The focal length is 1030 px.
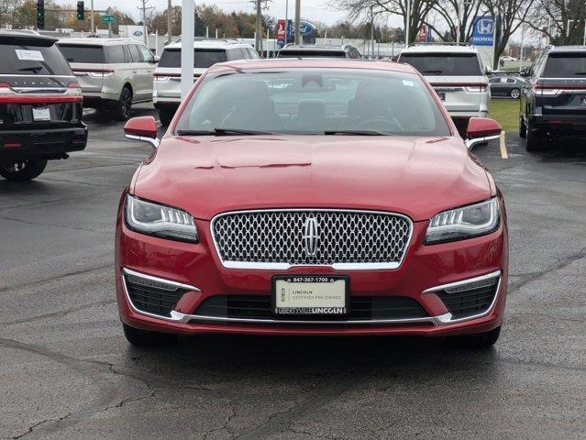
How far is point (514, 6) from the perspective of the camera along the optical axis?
67500 mm

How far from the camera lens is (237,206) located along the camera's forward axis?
465 cm

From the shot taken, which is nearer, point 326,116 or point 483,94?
point 326,116

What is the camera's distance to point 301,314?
4.60 meters

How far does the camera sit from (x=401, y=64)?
712 centimetres

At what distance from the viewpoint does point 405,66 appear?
7094mm

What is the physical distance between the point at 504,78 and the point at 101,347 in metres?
42.8

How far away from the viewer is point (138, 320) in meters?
4.89

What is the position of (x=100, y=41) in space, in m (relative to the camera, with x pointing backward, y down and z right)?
(-24.86, -4.31, -4.66)

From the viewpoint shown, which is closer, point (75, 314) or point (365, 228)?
point (365, 228)

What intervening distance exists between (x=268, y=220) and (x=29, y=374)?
1.40 meters

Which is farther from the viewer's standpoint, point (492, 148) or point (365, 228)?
point (492, 148)

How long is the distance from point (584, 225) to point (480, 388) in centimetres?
574

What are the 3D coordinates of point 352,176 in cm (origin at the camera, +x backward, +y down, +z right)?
(-491, -21, 28)

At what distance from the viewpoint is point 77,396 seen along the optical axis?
4613mm

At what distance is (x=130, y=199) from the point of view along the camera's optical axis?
502cm

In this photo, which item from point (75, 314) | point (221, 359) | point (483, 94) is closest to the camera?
point (221, 359)

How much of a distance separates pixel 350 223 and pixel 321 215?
14cm

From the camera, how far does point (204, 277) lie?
464 cm

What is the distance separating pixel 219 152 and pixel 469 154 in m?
1.38

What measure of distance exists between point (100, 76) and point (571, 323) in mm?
19785

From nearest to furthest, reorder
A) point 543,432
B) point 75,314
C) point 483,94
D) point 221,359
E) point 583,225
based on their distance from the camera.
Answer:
point 543,432 < point 221,359 < point 75,314 < point 583,225 < point 483,94

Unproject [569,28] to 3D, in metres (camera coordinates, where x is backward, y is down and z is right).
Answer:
(-75.31, -14.01, 20.23)
